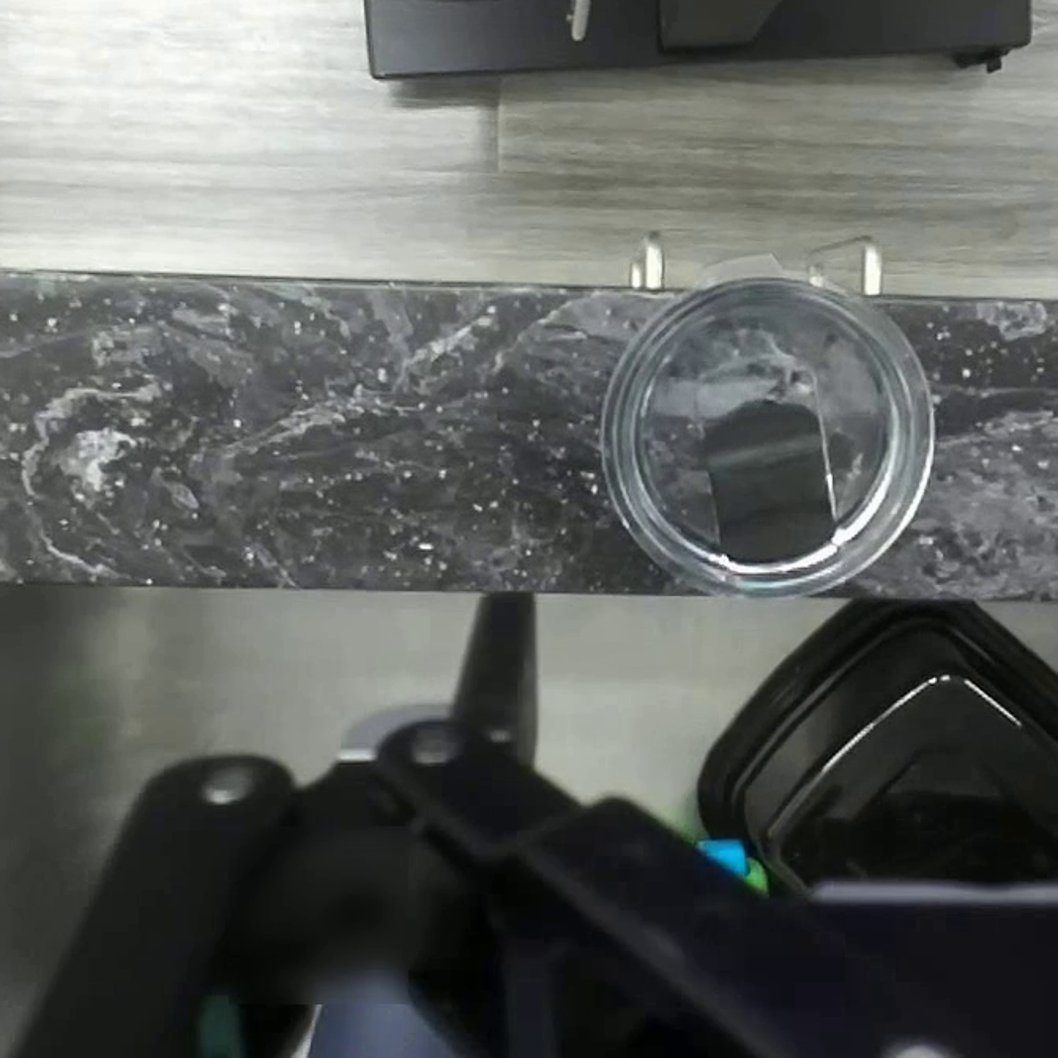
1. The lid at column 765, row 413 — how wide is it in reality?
0.087 m
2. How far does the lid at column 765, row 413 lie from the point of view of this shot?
0.311 m
